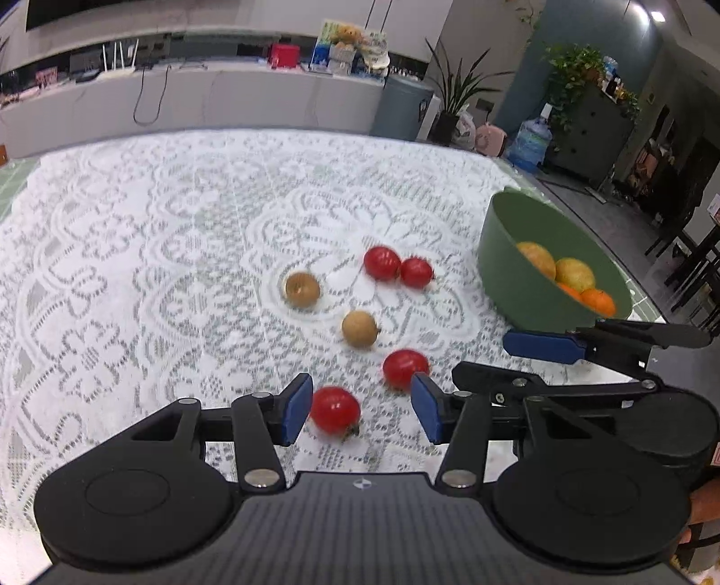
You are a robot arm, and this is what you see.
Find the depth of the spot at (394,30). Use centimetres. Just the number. 151.2
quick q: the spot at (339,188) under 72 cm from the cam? yes
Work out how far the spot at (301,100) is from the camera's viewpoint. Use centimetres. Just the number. 147.4
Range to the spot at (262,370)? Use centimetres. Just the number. 22.0
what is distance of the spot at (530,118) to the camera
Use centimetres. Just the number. 227.5
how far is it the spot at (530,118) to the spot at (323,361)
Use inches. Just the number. 116.7
